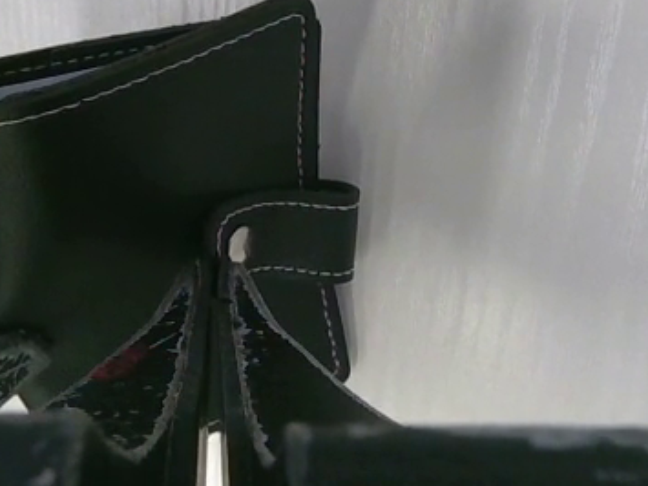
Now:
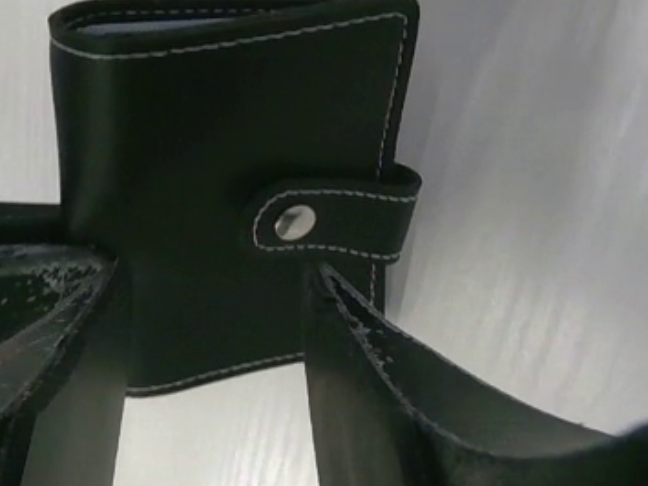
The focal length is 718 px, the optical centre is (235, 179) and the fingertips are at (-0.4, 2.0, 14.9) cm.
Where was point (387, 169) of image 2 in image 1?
[313, 181]
